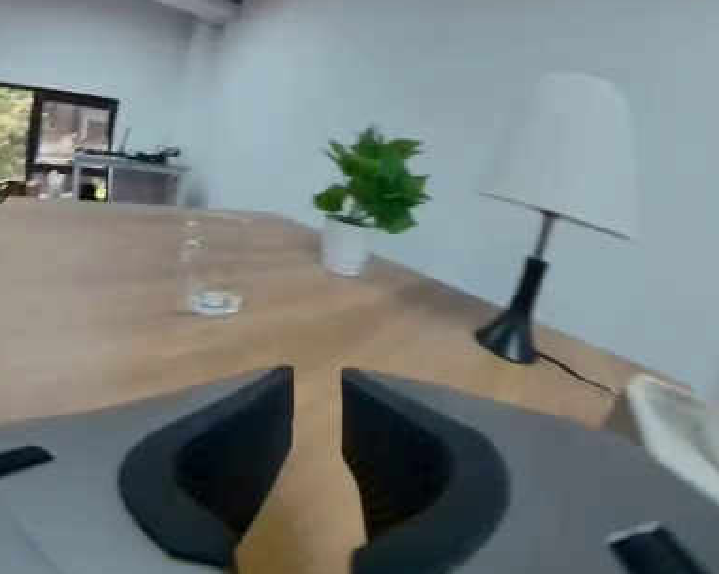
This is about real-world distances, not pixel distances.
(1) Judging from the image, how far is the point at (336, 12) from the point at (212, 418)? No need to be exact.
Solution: 199 cm.
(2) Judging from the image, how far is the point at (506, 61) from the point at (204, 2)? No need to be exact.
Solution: 297 cm.
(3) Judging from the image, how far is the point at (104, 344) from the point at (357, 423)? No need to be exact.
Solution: 23 cm.
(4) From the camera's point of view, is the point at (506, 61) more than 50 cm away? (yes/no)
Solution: Yes.
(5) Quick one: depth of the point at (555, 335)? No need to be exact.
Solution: 52 cm.
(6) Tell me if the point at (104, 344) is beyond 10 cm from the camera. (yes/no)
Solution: Yes.
